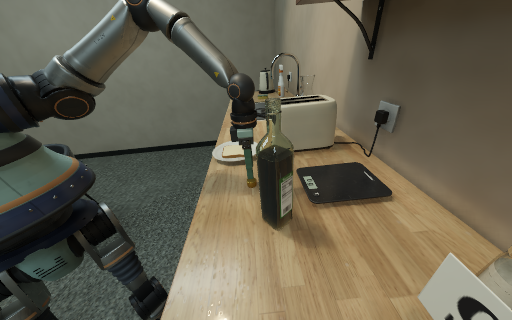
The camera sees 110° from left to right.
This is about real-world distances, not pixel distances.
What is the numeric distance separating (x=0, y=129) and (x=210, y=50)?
18.26 inches

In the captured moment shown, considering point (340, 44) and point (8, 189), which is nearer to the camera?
point (8, 189)

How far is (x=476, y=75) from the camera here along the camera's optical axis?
35.0cm

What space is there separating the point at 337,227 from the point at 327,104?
43.0cm

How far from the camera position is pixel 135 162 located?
9.178 feet

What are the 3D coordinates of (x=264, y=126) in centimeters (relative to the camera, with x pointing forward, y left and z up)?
(104.1, -4.9, 19.3)

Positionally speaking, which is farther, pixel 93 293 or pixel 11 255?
pixel 93 293

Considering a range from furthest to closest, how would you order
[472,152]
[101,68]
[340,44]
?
[340,44], [101,68], [472,152]

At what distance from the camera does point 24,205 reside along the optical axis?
38.6cm

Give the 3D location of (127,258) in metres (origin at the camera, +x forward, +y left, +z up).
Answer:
(0.673, 0.479, -0.367)

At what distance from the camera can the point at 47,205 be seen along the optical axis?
0.414 metres

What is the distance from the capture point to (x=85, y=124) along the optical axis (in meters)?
2.813

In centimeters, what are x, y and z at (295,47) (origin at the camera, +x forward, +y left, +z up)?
(153.0, -33.5, 95.4)

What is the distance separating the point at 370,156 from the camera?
66.3 centimetres

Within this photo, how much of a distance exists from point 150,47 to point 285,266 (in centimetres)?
300.5

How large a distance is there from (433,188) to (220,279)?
0.552 metres

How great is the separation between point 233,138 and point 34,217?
471mm

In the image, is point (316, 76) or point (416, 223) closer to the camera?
point (416, 223)

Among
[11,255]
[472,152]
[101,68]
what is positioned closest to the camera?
[472,152]

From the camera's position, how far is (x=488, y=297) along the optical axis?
0.117m

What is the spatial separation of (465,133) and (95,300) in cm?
191.4

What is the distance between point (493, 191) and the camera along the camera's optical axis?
34.2 cm

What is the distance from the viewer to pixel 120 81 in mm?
2548
